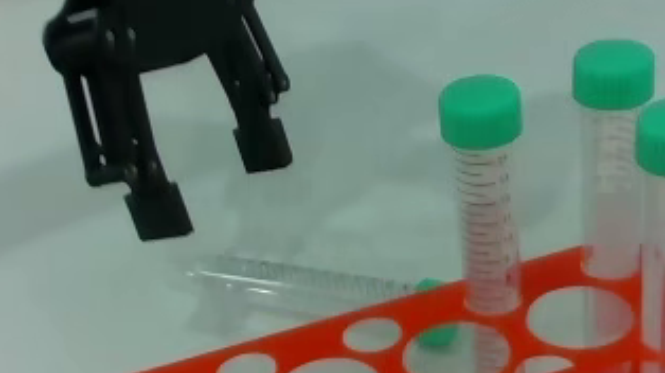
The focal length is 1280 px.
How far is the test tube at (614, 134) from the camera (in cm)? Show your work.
True size ≈ 6.7 cm
Edges: (614, 41), (614, 278)
Size in the image = 278 − 41 = 237 px
Depth = focal length × true size ÷ size in the image = 1280 × 6.7 ÷ 237 = 36.2 cm
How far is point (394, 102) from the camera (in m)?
0.592
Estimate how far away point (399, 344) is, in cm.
35.4
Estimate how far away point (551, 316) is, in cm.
38.1
